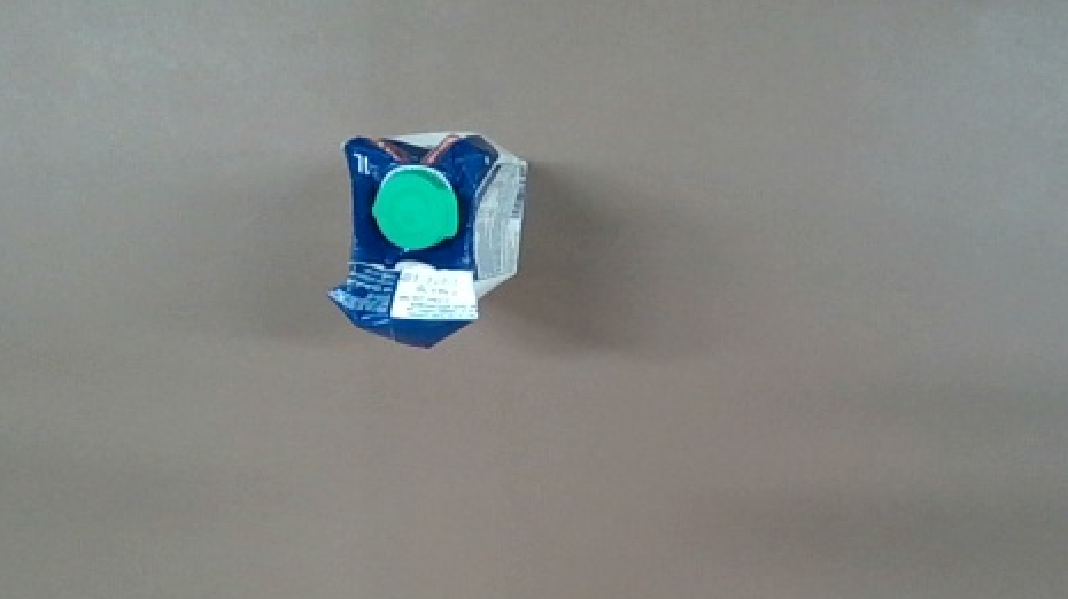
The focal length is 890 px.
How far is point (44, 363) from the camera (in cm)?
56.9
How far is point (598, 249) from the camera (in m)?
0.550
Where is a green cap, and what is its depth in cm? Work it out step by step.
Location: (416, 209)
Endpoints: (373, 207), (458, 207)
Apparent span = 458 - 373 = 85 px
Physical span: about 3.5 cm
Depth = focal length * physical span / apparent span = 890 * 3.5 / 85 = 36.6 cm
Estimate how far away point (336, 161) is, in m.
0.537
